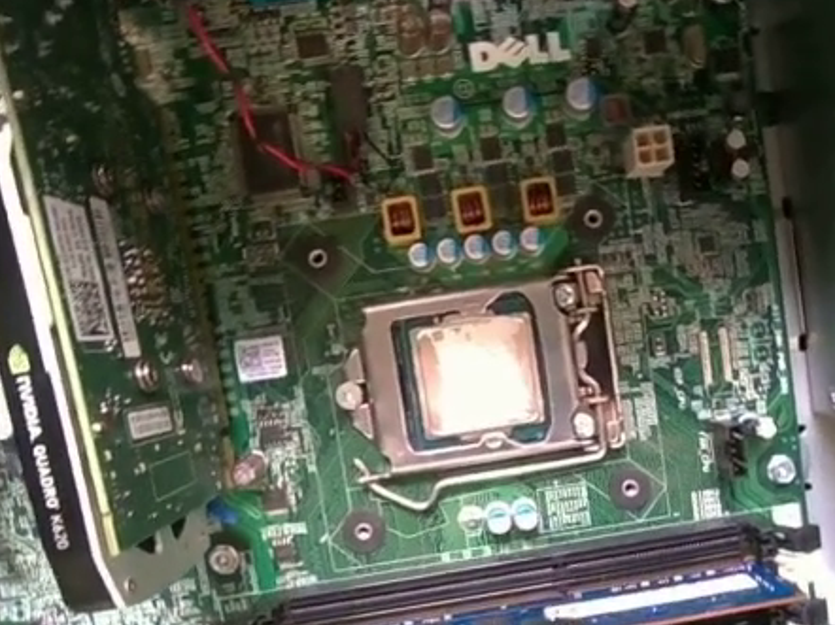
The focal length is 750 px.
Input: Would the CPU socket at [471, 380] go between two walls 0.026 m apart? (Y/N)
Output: N
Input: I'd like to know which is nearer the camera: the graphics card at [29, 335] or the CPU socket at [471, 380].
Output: graphics card
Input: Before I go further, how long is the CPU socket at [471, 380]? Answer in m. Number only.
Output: 0.073
